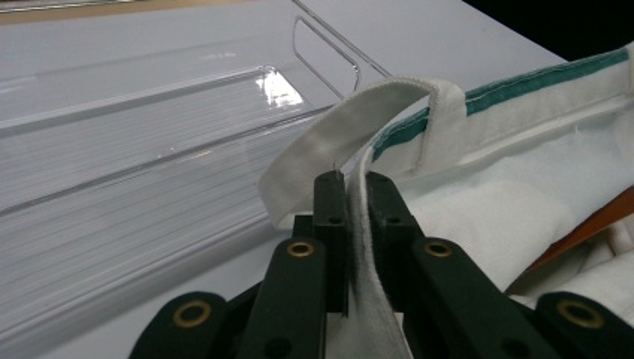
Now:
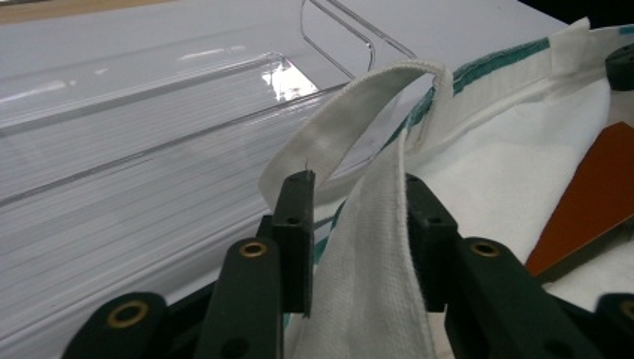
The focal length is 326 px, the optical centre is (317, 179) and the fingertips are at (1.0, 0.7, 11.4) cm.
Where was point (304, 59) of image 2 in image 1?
[295, 73]
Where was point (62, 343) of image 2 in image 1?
[54, 339]
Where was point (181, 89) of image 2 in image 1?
[175, 97]
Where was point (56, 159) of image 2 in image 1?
[48, 162]
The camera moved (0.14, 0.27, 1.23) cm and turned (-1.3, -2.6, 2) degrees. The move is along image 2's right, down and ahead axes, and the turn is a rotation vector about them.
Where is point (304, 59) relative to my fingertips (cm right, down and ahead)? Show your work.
In image 1: (295, 73)
Lens distortion: small
Corrected for the turn = (295, 73) rotated by (1.3, 2.6, -2) degrees = (306, 66)
Shift in y = 66 - 59 = 7 px, too small to triangulate
Depth: about 30.9 cm
Right of the camera = (x - centre x) * depth / focal length = (304 - 317) * 30.9 / 326 = -1.2 cm
Down from the camera = (y - centre y) * depth / focal length = (59 - 179) * 30.9 / 326 = -11.4 cm
Offset = (right, down, depth) - fingertips = (-1.2, -11.4, 30.9) - (1.0, 0.7, 11.4) = (-2.2, -12.1, 19.5) cm
Between the fingers? no
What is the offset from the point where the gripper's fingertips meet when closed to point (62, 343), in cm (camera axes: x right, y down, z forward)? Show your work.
In image 1: (54, 339)
Lens distortion: small
Corrected for the turn = (54, 339) rotated by (1.3, 2.6, -2) degrees = (85, 333)
Shift in x = 85 - 62 = 23 px
Pixels from centre = 85 - 317 = -232 px
Depth = (focal length * move right - pixels from centre * move ahead) / shift = (326 * 0.14 - (-232) * 1.23) / 23 = (45.64 - (-285.36)) / 23 = 331 / 23 = 14.4 cm
Right of the camera = (x - centre x) * depth / focal length = (62 - 317) * 14.4 / 326 = -11.3 cm
Down from the camera = (y - centre y) * depth / focal length = (343 - 179) * 14.4 / 326 = 7.2 cm
Offset = (right, down, depth) - fingertips = (-11.3, 7.2, 14.4) - (1.0, 0.7, 11.4) = (-12.3, 6.5, 3.0) cm
Between the fingers? no
